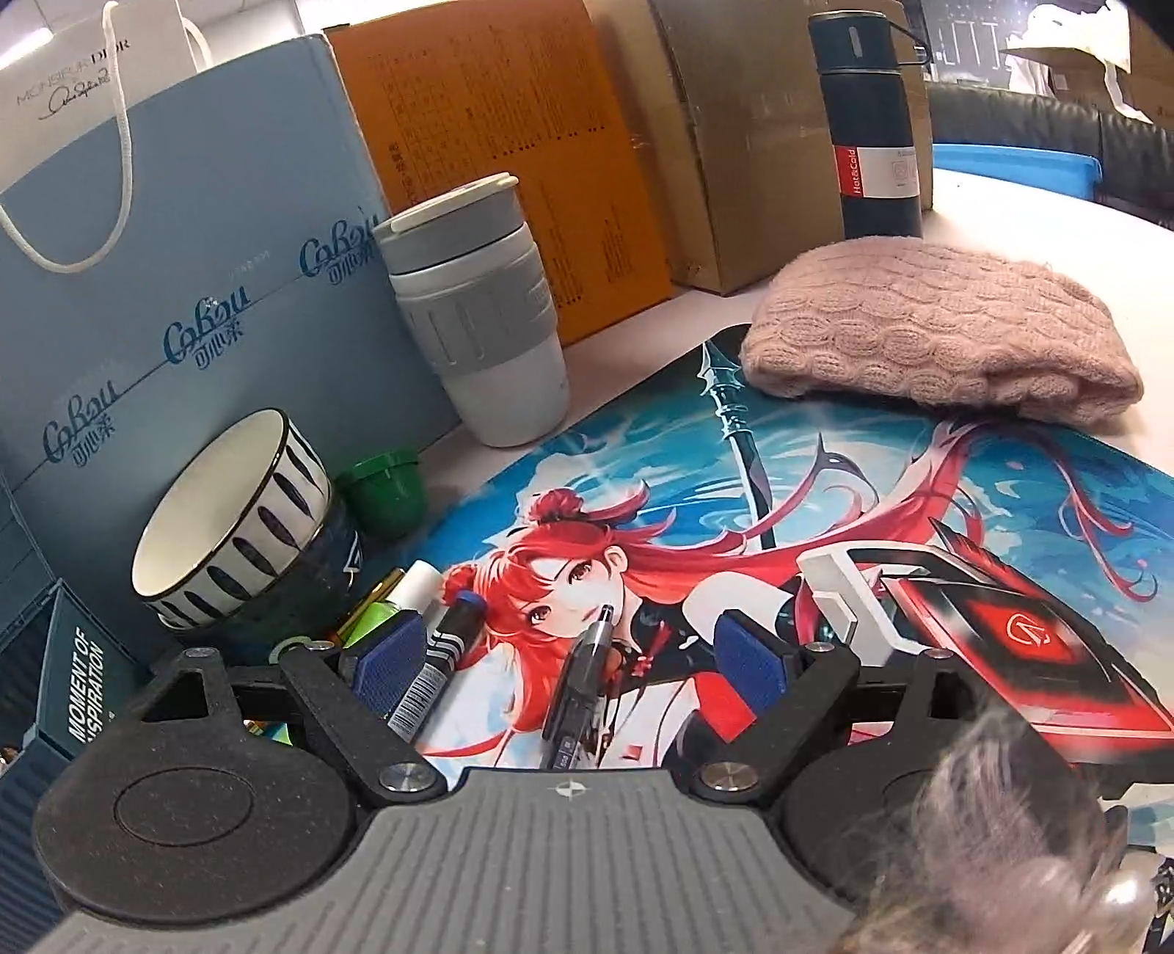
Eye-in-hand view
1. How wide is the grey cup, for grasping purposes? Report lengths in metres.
0.077
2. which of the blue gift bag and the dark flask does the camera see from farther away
dark flask
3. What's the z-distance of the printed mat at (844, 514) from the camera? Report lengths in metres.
0.207
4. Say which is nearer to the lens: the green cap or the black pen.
black pen
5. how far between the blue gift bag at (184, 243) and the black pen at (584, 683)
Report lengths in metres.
0.276
